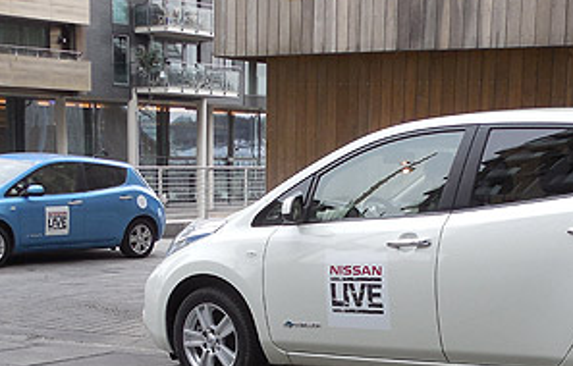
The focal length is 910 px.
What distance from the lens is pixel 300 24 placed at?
920 cm

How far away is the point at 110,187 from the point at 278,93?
5.00m

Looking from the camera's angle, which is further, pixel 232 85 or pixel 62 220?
pixel 232 85

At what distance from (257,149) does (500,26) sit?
39863 millimetres

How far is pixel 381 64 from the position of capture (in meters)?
8.96

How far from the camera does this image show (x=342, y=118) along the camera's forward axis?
9261mm

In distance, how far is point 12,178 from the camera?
43.0 ft

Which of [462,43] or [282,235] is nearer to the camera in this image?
[282,235]

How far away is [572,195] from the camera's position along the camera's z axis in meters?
4.57

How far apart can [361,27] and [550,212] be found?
180 inches

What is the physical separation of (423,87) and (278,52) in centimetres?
163

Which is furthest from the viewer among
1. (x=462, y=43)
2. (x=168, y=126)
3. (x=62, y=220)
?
(x=168, y=126)

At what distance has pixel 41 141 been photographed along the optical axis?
39.4m

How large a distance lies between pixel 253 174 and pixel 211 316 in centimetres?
1772

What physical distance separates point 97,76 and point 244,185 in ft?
63.9

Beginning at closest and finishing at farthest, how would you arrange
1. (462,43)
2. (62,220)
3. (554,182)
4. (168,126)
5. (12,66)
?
(554,182), (462,43), (62,220), (12,66), (168,126)

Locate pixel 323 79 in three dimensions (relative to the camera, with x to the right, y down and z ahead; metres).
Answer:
(0.38, -1.06, 9.38)

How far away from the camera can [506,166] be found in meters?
4.90

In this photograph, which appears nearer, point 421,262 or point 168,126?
point 421,262

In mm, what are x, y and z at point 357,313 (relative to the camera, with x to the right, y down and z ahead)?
(412, 749, 5195)

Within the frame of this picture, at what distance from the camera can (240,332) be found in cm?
573

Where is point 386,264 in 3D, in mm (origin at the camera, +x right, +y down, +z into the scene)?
(565, 462, 5067)

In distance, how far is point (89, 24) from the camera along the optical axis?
39.3 metres
